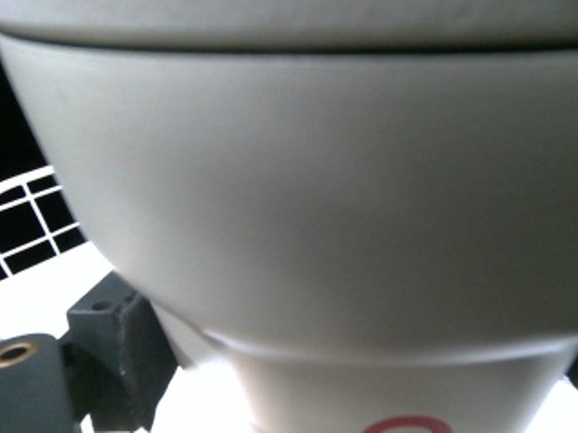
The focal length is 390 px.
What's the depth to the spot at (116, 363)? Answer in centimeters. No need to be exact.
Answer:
7 cm
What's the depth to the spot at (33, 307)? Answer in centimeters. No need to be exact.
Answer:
21 cm
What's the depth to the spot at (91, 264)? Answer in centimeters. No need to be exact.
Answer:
23 cm
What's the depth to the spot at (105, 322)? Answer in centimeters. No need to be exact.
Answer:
7 cm
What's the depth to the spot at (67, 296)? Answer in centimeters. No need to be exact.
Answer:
21 cm
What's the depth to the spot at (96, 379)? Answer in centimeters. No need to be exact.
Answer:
7 cm
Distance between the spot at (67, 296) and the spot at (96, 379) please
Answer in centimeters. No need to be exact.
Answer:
16 cm
